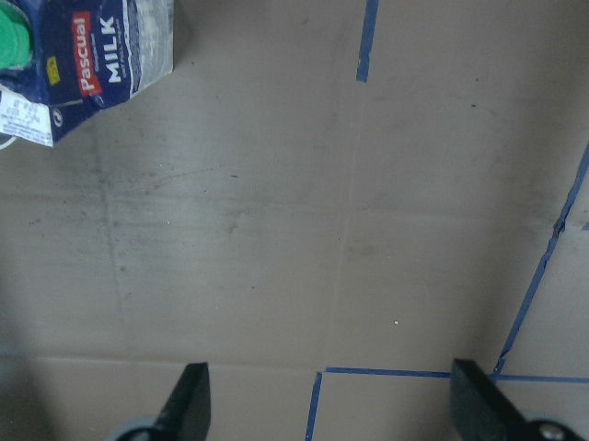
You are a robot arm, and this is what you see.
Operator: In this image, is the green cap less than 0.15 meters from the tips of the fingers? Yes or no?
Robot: no
